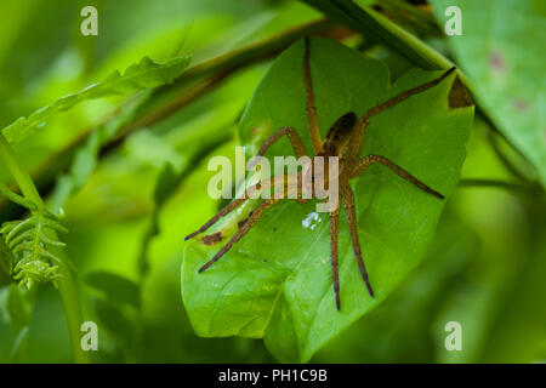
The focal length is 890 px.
**What would a ruler say the spider seen at (347, 171) is, lengthwise? No need to be exact.**
6 cm

**i need the depth for the spider seen at (347, 171)
No need to be exact.**
18 cm

**Where along the depth axis is the green leaf seen at (301, 235), counting from the camera? No need to be exact.**
17 cm

